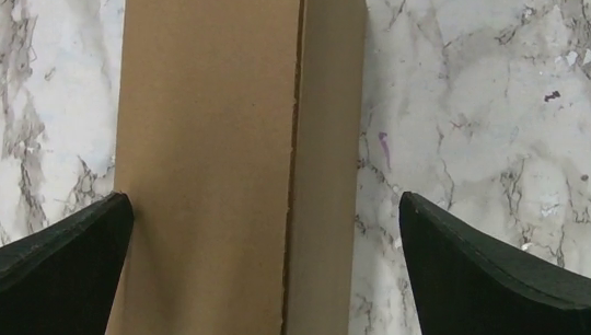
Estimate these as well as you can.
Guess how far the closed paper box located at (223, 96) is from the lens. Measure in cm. 14.4 cm or so.
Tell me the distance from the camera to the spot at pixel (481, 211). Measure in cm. It's 30.4 cm away.
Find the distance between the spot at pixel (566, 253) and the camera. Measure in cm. Roughly 29.4 cm from the viewpoint.
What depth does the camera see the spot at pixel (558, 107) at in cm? About 29.3 cm.
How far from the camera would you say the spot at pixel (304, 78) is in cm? Roughly 14.4 cm from the viewpoint.
